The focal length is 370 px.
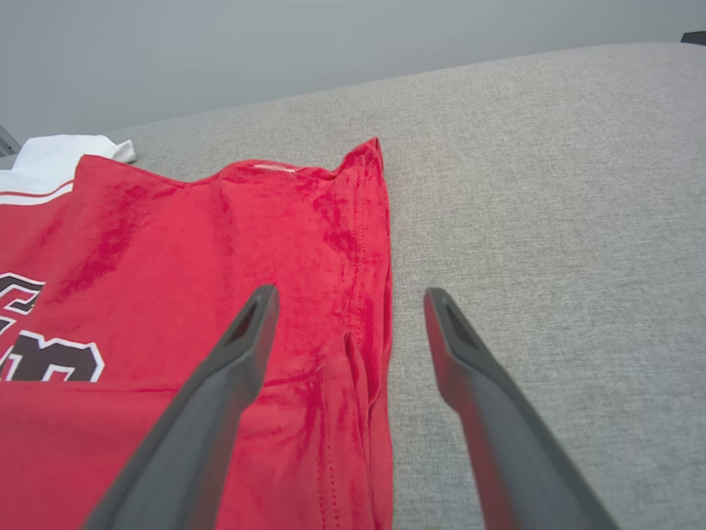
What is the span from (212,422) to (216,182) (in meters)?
0.21

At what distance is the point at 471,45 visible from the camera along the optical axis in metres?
0.49

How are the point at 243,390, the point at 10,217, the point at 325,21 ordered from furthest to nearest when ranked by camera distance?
1. the point at 325,21
2. the point at 10,217
3. the point at 243,390

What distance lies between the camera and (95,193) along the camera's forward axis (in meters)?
0.23

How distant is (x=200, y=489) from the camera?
5.8cm

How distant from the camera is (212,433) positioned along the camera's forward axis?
0.07m

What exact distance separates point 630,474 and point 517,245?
105 mm

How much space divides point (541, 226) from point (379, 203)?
86 mm

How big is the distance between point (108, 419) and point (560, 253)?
0.22 meters

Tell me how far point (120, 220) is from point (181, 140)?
0.13 metres

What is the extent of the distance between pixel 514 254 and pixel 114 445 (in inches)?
8.05

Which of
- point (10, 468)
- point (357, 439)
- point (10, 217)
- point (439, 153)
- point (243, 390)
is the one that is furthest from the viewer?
point (10, 217)

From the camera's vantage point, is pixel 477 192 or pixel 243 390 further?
pixel 477 192

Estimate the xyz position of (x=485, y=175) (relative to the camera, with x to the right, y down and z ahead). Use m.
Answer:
(0.080, -0.054, 0.227)

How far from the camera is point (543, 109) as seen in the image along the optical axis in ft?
0.88

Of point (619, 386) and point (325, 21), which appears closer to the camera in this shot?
point (619, 386)

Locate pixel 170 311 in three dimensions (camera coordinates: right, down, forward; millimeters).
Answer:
(-99, 25, 194)

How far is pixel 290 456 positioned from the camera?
0.14m

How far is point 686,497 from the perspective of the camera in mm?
120

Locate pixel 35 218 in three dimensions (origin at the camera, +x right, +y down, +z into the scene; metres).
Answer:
(-0.247, -0.036, 0.268)

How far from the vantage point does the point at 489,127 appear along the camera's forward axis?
0.26m

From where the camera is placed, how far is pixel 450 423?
0.14m
